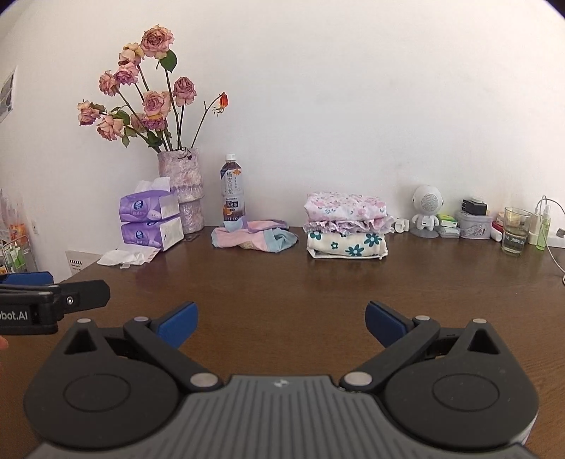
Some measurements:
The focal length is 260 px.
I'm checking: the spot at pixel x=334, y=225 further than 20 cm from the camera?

Yes

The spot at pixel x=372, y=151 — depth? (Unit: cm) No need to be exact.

~65 cm

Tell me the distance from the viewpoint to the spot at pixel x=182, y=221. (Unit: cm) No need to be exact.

~71 cm

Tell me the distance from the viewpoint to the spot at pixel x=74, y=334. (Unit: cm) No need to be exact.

~6 cm

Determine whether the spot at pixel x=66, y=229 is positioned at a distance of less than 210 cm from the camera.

Yes

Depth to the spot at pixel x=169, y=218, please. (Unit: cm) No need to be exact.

~62 cm

